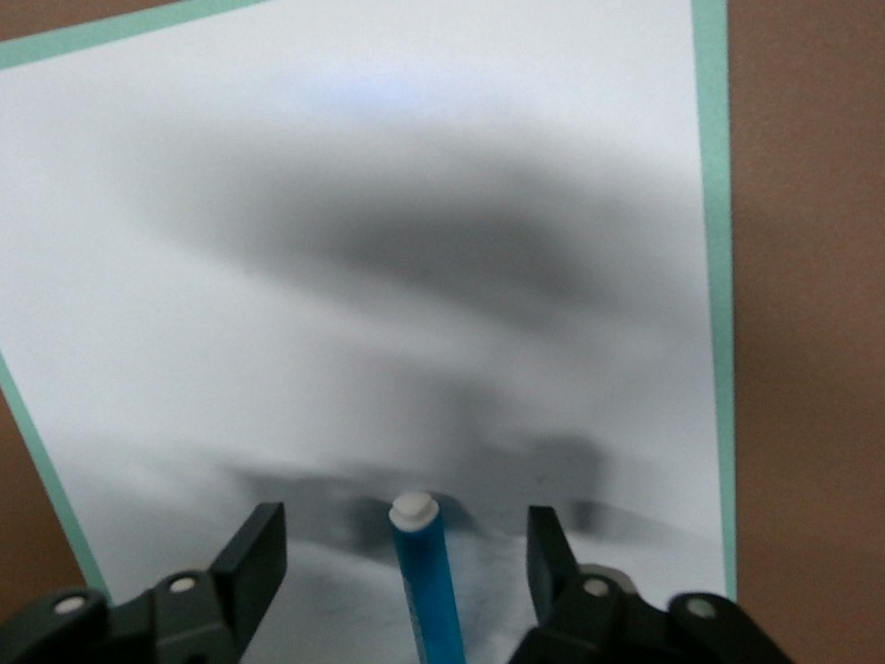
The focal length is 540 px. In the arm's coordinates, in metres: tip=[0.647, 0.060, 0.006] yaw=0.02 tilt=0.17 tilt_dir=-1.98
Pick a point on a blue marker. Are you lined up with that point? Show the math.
Blue marker: pixel (419, 538)
Spot straight below the gripper: (410, 529)
Gap right in the image: about 0.003 m
Gap up in the image: about 0.000 m
Image right, in the arm's axes = (cos(yaw), sin(yaw)) = (cos(0.02), sin(0.02)) = (1.000, 0.020)
Image up, in the arm's axes = (-sin(yaw), cos(yaw)) = (-0.020, 1.000)
Move = gap right * image right + gap up * image up = 0.003 * (1.000, 0.020) + 0.000 * (-0.020, 1.000) = (0.003, 0.000) m
New position = tip + move = (0.647, 0.060) + (0.003, 0.000) = (0.650, 0.060) m
Length of the move = sqrt(0.003^2 + 0.000^2) = 0.003 m
Lined up (within 0.02 m)? 0.003 < 0.02, so yes
